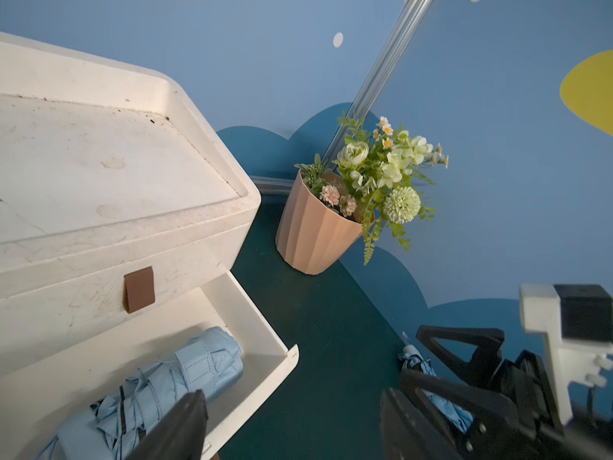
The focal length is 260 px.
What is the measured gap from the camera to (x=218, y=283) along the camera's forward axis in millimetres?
324

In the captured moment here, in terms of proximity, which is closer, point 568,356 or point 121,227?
point 121,227

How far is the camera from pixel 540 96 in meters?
0.49

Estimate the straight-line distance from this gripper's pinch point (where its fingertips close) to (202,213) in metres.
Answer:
0.16

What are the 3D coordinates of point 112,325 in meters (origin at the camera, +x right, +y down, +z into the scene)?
(-0.164, 0.075, 0.203)

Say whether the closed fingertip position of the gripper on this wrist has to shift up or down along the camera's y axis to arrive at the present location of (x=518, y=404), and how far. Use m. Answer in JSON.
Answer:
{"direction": "down", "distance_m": 0.067}

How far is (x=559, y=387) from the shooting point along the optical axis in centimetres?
18.9

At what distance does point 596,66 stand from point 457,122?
0.19 m

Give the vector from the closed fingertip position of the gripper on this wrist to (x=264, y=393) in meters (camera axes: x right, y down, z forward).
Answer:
(-0.037, 0.091, 0.145)

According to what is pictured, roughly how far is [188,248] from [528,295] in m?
0.27

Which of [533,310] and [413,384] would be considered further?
[413,384]

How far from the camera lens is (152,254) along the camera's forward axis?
0.608 feet

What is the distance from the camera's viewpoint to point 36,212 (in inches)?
6.02

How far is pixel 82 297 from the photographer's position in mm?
161

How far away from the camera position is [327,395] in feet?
1.36

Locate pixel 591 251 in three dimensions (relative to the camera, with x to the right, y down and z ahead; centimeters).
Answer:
(48.4, 3.5, 46.2)

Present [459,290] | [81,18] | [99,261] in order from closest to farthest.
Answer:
[99,261] → [81,18] → [459,290]

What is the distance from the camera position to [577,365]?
18.4cm

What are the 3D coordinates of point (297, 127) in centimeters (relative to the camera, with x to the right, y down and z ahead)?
(-2.6, -23.2, 64.3)

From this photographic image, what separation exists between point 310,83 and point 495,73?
356mm

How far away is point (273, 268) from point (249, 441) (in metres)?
0.29

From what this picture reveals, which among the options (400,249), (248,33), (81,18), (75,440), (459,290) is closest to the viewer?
(75,440)

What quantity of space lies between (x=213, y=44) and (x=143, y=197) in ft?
1.10

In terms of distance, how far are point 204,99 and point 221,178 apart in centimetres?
27.8

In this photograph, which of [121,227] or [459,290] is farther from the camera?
[459,290]

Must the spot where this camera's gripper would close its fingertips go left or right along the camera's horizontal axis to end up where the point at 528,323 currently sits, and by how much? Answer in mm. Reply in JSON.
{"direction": "right", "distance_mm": 171}

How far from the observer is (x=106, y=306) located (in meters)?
0.18
